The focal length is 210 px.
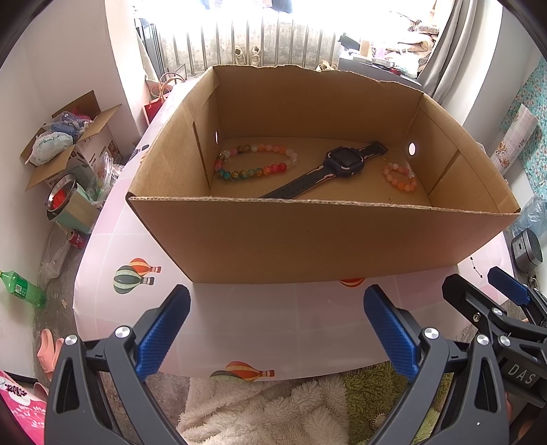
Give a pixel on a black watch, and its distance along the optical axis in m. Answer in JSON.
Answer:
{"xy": [330, 171], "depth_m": 0.240}

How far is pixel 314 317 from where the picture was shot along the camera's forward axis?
15.9cm

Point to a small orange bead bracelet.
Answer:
(400, 176)

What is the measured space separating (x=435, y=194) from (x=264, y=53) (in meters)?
2.100

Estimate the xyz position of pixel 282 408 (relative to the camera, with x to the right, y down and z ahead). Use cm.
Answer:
(0.7, 16.0, 13.4)

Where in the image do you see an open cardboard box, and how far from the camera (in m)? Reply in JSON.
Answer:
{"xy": [310, 235], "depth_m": 0.102}

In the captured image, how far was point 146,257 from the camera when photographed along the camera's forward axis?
0.179 m

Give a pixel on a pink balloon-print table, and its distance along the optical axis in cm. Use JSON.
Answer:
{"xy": [240, 319], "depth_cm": 15.7}

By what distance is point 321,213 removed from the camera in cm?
8.6

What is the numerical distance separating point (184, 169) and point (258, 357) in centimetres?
15.1

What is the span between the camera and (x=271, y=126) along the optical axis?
10.32 inches

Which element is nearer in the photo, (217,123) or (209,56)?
(217,123)

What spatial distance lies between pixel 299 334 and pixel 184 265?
0.333ft

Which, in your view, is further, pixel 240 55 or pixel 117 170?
pixel 240 55

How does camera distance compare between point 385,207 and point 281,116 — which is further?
point 281,116

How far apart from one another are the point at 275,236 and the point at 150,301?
0.136 meters

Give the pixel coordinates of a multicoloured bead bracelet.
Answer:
(253, 163)

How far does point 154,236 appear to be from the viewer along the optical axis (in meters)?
0.103

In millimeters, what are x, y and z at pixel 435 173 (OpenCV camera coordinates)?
(209, -65, 215)

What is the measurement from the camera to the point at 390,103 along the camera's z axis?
22.5 centimetres

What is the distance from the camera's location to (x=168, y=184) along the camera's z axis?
0.119 metres

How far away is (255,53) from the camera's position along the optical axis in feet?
5.120
